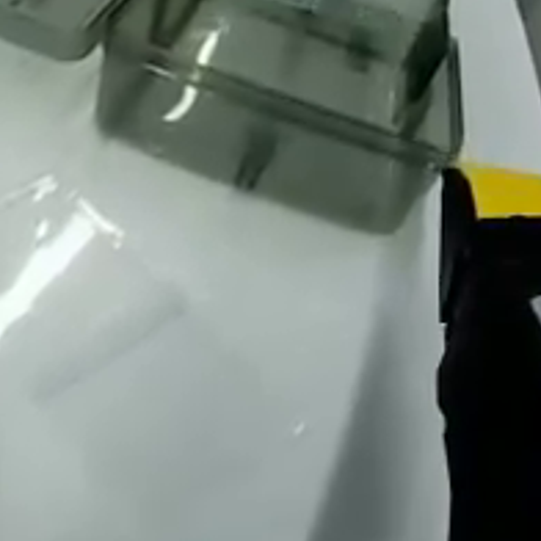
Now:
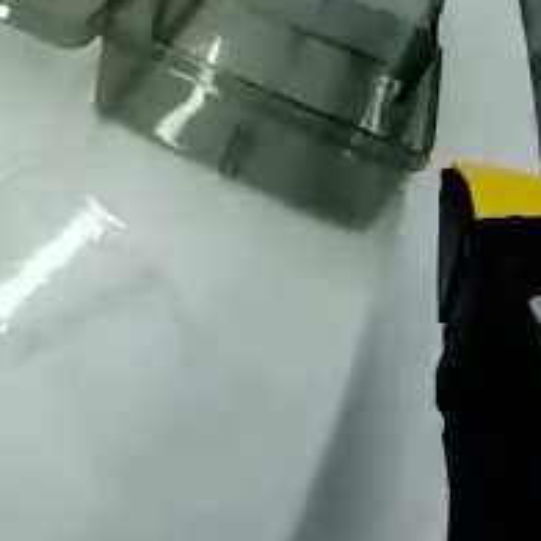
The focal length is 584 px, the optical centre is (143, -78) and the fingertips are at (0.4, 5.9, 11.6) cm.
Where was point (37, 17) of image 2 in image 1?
[29, 30]
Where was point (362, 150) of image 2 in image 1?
[380, 149]
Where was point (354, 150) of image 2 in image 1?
[371, 149]
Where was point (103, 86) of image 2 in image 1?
[104, 98]
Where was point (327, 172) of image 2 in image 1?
[344, 174]
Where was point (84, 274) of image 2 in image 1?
[88, 289]
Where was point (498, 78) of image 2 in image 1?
[507, 71]
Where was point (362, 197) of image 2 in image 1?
[385, 199]
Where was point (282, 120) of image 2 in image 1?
[293, 122]
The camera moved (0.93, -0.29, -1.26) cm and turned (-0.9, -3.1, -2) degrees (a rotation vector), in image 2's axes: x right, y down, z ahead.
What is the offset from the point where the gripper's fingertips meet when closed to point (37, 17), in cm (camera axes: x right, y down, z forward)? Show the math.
Same point in image 1: (29, 30)
Lens distortion: small
With the camera's turn undone = (29, 30) rotated by (0.9, 3.1, 2) degrees = (58, 16)
Disparity in x = 58 - 37 = 21 px
Pixels from centre = 58 - 143 = -85 px
Depth = (focal length · move right - pixels from centre · move ahead) / disparity = (584 · 0.93 - (-85) · (-1.26)) / 21 = (543.12 - 107.1) / 21 = 436.02 / 21 = 20.8 cm
Right of the camera ≈ -3.9 cm
Down from the camera ≈ 3.5 cm
Offset = (right, down, depth) - fingertips = (-3.9, 3.5, 20.8) - (0.4, 5.9, 11.6) = (-4.3, -2.4, 9.2) cm
Between the fingers? no
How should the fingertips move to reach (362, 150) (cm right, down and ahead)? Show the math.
Same point in image 1: (380, 149)
Lens distortion: too large to triangulate
Estimated depth ≈ 15.7 cm
Right of the camera ≈ 6.6 cm
Down from the camera ≈ 6.9 cm
Offset = (right, down, depth) - fingertips = (6.6, 6.9, 15.7) - (0.4, 5.9, 11.6) = (6.2, 1.0, 4.1) cm
Between the fingers? no
